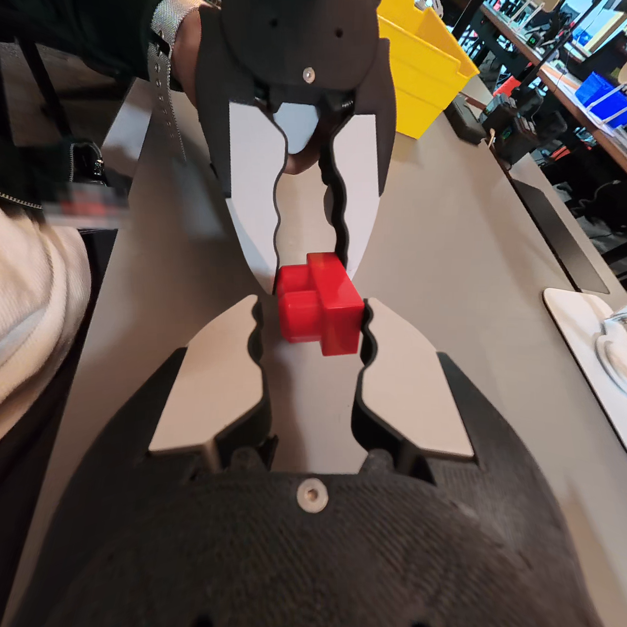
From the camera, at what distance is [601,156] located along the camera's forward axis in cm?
138.3

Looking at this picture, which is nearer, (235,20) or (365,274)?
(235,20)

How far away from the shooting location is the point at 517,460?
0.199 ft

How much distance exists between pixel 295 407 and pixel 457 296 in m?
0.222

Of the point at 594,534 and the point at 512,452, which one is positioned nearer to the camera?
the point at 512,452

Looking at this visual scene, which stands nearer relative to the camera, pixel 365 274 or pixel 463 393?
pixel 463 393

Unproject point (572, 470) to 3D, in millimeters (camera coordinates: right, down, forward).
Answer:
(234, 142, 238)

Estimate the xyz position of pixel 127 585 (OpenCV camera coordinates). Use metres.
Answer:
(-0.028, 0.041, 0.040)

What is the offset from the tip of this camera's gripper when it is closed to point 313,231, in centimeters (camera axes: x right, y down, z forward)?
(0.0, -7.2, 10.8)

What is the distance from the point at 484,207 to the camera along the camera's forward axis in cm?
41.6

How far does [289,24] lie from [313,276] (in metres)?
0.110

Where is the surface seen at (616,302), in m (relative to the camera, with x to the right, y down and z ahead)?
(0.505, -0.018, 0.439)

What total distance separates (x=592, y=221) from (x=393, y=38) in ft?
7.523

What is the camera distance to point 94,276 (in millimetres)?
240

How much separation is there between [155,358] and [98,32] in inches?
8.64

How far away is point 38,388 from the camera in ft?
0.605

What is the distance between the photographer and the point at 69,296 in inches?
8.01

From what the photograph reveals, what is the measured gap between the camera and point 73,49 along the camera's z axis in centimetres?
19.7

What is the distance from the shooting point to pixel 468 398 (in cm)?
7.6

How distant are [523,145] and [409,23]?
309 mm

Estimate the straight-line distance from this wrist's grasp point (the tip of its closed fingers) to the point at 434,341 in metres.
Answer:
0.156

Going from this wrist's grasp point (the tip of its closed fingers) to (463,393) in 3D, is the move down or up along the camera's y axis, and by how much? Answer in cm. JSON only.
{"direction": "down", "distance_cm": 3.1}

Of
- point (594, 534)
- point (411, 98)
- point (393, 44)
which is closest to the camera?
point (594, 534)

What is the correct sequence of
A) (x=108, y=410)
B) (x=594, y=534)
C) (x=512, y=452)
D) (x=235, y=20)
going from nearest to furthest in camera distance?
(x=512, y=452), (x=235, y=20), (x=108, y=410), (x=594, y=534)

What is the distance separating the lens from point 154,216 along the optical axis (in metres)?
0.198

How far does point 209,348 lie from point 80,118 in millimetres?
1443

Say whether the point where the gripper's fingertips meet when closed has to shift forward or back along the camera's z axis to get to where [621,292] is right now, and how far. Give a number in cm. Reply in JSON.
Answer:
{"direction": "forward", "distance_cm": 32.3}
